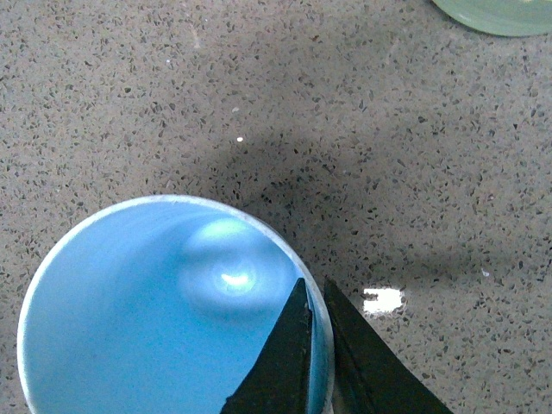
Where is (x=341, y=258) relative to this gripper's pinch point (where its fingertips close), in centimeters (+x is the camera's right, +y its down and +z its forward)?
(2.2, -0.1, 5.7)

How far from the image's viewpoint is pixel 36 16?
0.169 meters

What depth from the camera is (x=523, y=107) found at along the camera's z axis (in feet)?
0.490

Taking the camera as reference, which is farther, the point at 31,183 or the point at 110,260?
the point at 31,183

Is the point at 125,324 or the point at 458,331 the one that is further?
the point at 458,331

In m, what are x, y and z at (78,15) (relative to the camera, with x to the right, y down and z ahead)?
(-0.097, -0.096, 0.167)

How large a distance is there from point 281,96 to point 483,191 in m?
0.100

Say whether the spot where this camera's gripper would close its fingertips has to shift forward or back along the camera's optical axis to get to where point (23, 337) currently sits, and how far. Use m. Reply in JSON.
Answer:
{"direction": "back", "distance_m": 0.017}

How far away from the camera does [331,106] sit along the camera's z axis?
15.7 centimetres

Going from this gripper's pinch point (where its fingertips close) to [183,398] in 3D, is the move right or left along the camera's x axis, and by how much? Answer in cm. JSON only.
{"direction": "left", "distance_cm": 3.9}

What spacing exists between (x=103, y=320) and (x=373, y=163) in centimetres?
12.4

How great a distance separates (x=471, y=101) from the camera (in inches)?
5.95

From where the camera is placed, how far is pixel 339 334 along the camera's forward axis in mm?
75

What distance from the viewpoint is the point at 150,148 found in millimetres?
164

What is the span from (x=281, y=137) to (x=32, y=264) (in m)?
0.140

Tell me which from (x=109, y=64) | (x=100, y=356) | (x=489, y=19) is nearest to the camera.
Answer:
(x=100, y=356)

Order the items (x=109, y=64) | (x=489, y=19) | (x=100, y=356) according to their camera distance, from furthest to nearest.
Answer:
(x=109, y=64), (x=489, y=19), (x=100, y=356)

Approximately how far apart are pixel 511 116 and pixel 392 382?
141 mm

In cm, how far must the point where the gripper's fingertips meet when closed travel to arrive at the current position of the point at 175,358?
6.3

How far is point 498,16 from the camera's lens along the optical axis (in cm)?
14.1

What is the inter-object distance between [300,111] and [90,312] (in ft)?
0.379

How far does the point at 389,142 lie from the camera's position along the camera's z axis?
0.155 metres

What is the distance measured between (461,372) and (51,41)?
25.1 cm

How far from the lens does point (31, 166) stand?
0.558 feet

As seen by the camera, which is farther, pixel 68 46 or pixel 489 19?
pixel 68 46

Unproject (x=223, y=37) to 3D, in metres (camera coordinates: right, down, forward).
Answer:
(-0.025, -0.082, 0.161)

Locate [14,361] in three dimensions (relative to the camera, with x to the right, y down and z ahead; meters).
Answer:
(-0.133, 0.076, 0.173)
